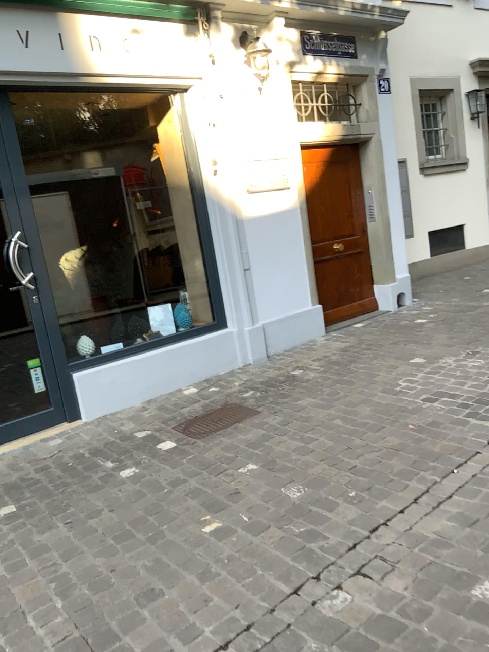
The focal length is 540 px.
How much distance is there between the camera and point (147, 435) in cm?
345

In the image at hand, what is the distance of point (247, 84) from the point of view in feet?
15.1

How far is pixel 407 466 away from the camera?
257cm

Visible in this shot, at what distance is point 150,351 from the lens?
4277 mm

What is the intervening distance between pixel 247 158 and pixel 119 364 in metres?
2.04

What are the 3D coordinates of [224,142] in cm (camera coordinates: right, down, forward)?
(-16, -146, 451)

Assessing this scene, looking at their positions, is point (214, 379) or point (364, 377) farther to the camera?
point (214, 379)

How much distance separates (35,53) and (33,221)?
1.10 meters

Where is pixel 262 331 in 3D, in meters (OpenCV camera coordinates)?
(0.17, 0.11, 4.79)

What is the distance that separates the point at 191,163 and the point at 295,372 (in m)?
2.05

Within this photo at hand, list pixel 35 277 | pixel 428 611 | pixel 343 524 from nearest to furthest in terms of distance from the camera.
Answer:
pixel 428 611
pixel 343 524
pixel 35 277

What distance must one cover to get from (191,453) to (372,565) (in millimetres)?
1397

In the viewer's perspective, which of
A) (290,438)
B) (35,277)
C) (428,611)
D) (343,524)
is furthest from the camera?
(35,277)

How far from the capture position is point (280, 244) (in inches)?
194

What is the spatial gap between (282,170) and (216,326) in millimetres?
1527

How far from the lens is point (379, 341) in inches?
182

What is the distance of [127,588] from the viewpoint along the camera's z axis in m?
2.03

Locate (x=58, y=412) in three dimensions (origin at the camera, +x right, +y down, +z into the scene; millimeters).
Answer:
(-1365, 693, 4020)

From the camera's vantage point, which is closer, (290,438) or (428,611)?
(428,611)

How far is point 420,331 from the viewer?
4.69 metres

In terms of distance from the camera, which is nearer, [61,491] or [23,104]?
[61,491]

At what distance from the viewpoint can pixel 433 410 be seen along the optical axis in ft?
10.3

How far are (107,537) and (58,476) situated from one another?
81 centimetres
